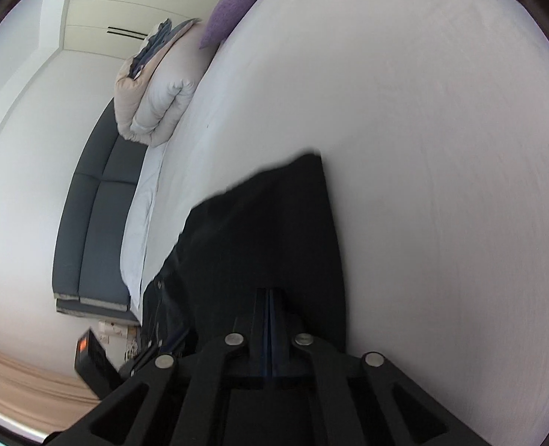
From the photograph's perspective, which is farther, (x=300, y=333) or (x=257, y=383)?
(x=300, y=333)

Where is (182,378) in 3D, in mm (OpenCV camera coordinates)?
(-30, 51, 57)

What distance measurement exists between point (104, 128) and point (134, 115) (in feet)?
2.898

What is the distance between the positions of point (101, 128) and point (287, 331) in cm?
208.1

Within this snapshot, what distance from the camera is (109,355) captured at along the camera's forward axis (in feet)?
3.545

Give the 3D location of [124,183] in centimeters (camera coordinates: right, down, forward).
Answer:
(-105.8, -29.3, 135.4)

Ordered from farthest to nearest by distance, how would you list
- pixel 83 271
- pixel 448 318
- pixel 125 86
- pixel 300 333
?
1. pixel 83 271
2. pixel 125 86
3. pixel 300 333
4. pixel 448 318

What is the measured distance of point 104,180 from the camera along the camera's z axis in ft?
4.211

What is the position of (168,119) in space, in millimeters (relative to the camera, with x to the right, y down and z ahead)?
(-497, -499, 918)

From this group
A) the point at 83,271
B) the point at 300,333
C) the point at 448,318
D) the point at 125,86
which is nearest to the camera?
the point at 448,318

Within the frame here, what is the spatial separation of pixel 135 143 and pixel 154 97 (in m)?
0.908

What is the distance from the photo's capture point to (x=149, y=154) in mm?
1244

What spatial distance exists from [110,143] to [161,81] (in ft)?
3.508

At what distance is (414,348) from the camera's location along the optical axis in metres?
0.064

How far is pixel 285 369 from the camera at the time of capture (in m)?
0.065

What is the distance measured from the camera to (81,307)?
40.24 inches

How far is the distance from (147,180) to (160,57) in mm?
712

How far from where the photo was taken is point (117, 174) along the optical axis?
1.342 metres

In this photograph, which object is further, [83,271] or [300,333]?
[83,271]

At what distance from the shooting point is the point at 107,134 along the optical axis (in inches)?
53.85

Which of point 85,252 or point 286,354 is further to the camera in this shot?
point 85,252

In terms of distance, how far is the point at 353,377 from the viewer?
5.9cm

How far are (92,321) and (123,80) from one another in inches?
58.56
